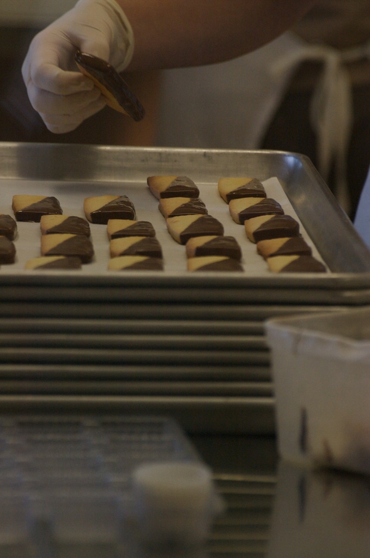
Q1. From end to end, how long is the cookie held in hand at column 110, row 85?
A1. 3 inches

